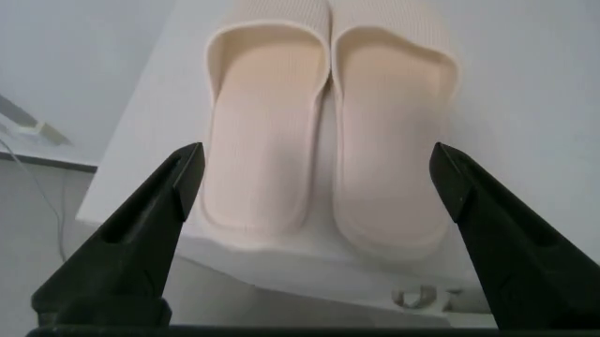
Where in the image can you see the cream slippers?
(375, 140)

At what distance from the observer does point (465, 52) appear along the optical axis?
1.093 ft

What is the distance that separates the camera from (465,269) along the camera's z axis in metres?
0.21

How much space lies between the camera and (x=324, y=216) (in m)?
0.22
